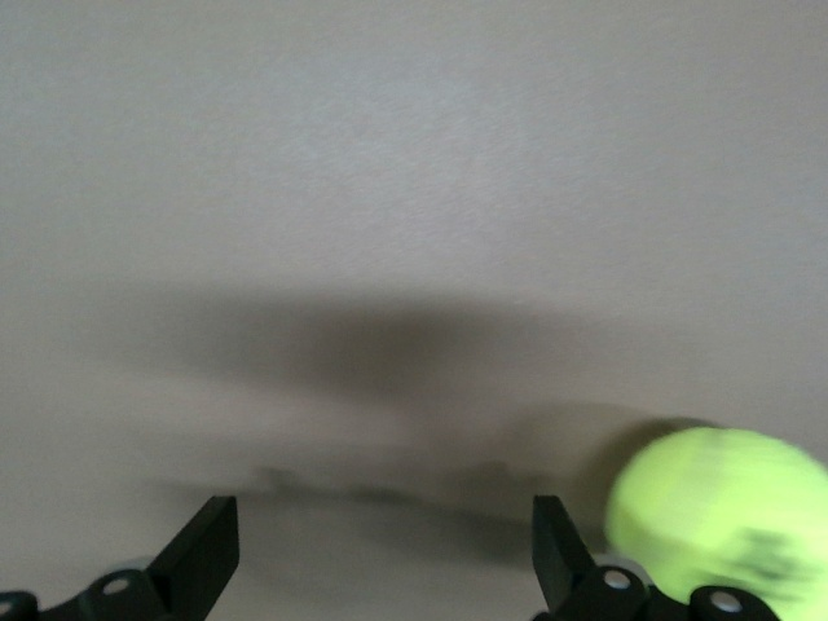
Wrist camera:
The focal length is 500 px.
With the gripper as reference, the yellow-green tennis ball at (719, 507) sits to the right.
